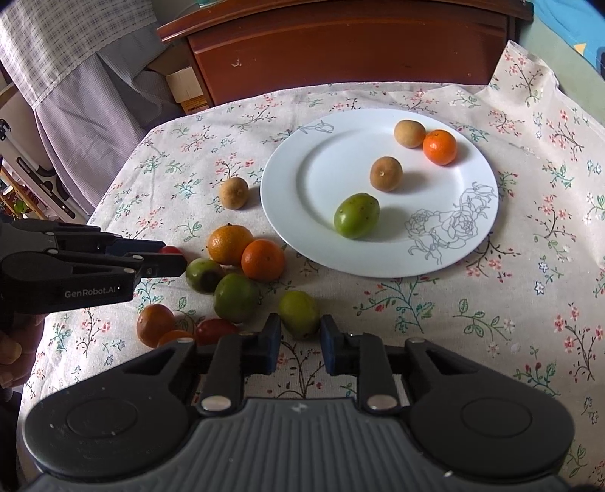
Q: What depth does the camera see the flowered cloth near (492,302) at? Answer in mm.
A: 152 millimetres
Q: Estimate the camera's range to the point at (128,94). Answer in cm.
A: 43.0 centimetres
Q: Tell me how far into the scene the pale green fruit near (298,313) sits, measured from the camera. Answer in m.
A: 0.146 metres
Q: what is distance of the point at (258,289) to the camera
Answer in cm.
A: 18.2 centimetres
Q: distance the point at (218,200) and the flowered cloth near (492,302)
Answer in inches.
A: 9.8 inches
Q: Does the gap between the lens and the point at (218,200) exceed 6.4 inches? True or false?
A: true
